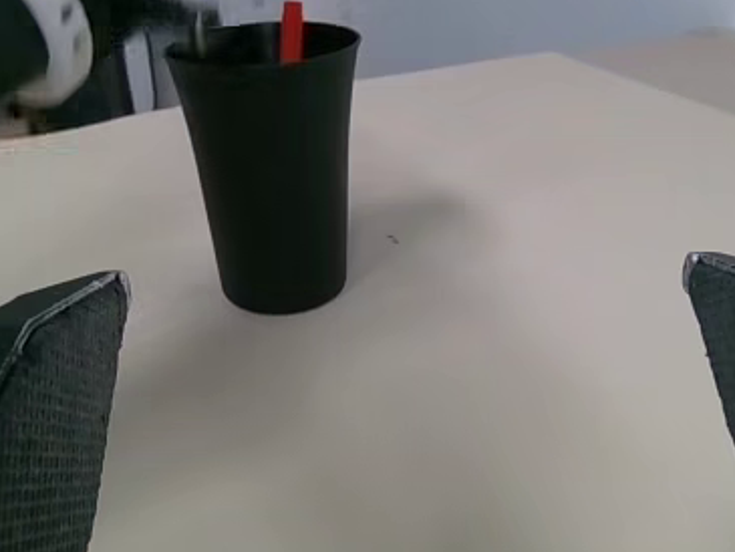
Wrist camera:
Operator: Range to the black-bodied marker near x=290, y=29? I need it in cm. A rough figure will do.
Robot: approximately 34 cm
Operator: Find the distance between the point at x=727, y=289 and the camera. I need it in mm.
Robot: approximately 94 mm
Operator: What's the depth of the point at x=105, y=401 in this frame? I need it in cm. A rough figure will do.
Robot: approximately 9 cm
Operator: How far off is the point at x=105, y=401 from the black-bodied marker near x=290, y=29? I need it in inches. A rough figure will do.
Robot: approximately 11 in
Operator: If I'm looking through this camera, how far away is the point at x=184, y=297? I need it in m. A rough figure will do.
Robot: approximately 0.36 m
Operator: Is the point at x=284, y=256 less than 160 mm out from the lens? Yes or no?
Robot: no
